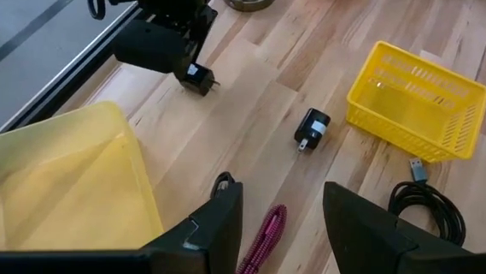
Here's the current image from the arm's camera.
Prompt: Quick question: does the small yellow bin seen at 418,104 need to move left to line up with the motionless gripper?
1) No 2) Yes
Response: 2) Yes

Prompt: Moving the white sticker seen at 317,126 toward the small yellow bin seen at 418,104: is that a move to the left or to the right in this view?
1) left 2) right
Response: 2) right

